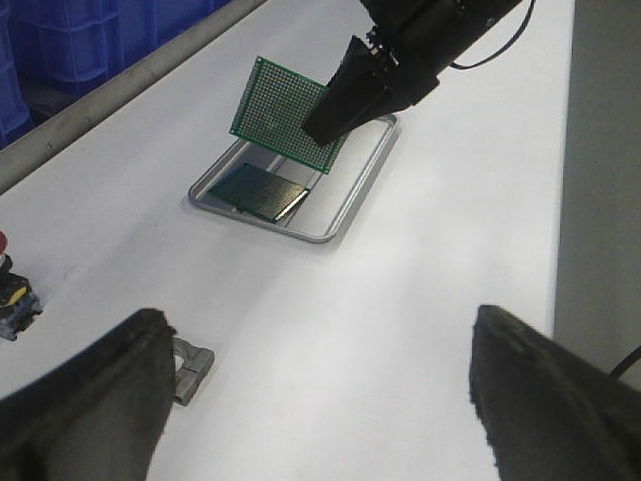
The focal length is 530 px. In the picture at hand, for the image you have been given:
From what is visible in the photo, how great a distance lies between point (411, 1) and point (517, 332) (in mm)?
270

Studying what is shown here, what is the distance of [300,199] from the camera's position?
1.630 ft

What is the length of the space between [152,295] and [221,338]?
7.0cm

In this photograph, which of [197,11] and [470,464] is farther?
[197,11]

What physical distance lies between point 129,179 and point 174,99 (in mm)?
158

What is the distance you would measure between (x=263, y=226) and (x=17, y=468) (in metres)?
0.41

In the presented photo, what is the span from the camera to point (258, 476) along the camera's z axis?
1.038 ft

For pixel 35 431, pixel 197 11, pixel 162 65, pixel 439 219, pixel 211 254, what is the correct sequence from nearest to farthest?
1. pixel 35 431
2. pixel 211 254
3. pixel 439 219
4. pixel 162 65
5. pixel 197 11

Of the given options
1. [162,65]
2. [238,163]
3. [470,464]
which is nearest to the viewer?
[470,464]

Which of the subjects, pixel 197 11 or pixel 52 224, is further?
pixel 197 11

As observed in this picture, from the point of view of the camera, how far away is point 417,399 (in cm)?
35.5

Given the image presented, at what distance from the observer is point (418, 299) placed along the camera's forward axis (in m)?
0.42

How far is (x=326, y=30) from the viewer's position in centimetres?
79.7

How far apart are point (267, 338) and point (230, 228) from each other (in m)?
0.12

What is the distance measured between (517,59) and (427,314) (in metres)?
0.50

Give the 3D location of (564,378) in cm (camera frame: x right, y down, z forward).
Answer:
(3.7, 2.1, 8.2)

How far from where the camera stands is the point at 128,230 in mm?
462

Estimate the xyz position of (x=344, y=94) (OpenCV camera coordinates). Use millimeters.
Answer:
(16, -99, 356)

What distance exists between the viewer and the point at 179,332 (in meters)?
0.39

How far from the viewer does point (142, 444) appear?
0.10 metres

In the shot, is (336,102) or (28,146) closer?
(336,102)

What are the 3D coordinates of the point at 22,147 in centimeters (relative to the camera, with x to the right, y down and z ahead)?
(-28.0, -8.7, 49.7)

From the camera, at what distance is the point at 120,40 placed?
1.915 feet
